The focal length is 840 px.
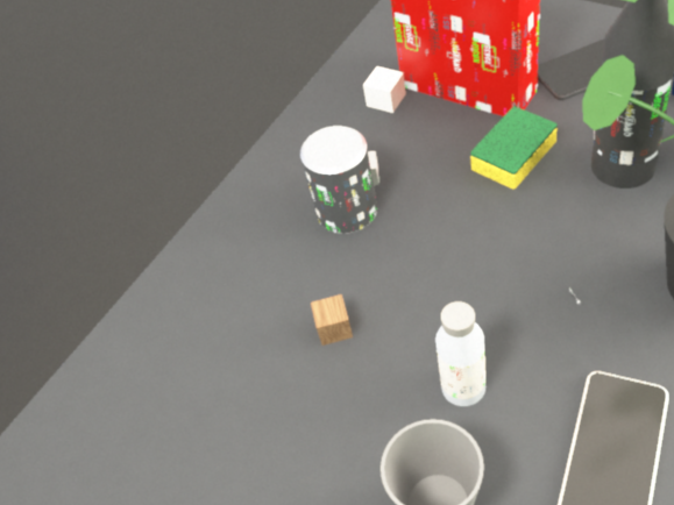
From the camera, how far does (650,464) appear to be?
2.471ft

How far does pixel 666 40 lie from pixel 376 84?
390mm

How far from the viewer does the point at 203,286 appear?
0.98 meters

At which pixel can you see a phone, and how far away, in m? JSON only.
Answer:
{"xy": [614, 456], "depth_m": 0.764}

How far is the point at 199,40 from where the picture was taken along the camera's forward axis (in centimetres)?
247.4

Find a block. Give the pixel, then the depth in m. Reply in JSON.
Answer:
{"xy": [331, 320], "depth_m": 0.878}

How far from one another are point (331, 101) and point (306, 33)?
1.35 metres

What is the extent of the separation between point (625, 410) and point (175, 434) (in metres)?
0.45

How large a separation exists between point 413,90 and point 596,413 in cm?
52.5

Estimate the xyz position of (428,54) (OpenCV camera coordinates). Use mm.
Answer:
(117, -254, 1065)

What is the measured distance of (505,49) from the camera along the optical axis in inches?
38.93

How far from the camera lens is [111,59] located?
2.48m

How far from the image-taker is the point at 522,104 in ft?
3.48

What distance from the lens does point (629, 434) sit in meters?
0.77

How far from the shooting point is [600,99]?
75.9 cm

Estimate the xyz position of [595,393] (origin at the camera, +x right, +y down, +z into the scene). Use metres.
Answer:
(0.251, 0.138, 0.805)

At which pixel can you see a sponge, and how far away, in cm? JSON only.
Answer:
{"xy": [513, 147], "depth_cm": 99.6}

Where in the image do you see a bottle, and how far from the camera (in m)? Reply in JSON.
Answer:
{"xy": [654, 63], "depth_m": 0.825}
